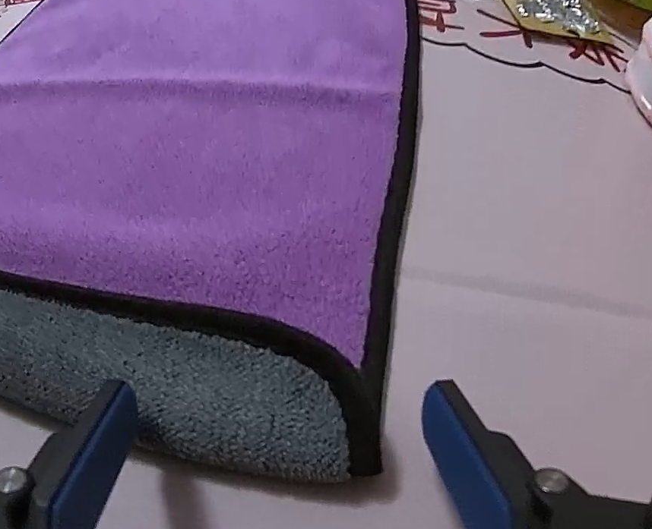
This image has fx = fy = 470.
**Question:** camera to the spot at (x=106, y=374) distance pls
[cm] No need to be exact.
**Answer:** I'd estimate 13 cm.

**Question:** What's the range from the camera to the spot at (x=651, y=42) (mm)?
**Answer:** The camera is 188 mm from the spot at (x=651, y=42).

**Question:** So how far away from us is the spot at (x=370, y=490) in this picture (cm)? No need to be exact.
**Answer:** About 12 cm from the camera.

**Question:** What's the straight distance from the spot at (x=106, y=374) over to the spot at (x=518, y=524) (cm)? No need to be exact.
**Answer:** 12 cm

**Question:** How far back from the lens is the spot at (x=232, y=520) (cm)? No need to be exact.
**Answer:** That's 12 cm.

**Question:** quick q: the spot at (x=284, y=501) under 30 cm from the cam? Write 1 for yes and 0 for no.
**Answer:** 1

